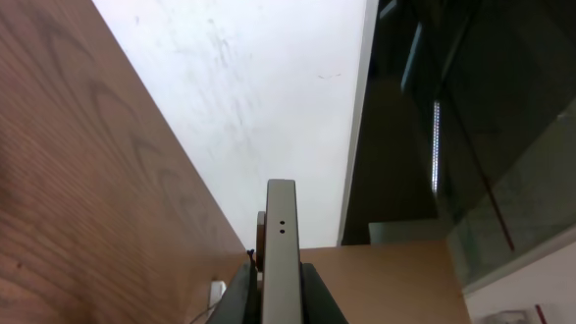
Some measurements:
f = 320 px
Identify whichever of pixel column 305, row 241 and pixel column 43, row 308 lies farther from the camera.
pixel column 305, row 241
Identify whichever of pixel column 254, row 221 and pixel column 145, row 108 lies farther from the camera.
pixel column 254, row 221
Identify whichever of pixel column 14, row 315 and pixel column 343, row 278 lies farther from the camera.
pixel column 343, row 278
Need depth of pixel column 362, row 88 from the camera.
0.548 metres
Tell me the distance between pixel column 305, row 241 and pixel column 43, row 308.
0.976 metres
Find the real distance, not the image one, between pixel column 14, row 315 and pixel column 145, row 108.
0.345 metres
How far does pixel column 254, row 221 sit from pixel column 343, row 278?
0.418 metres
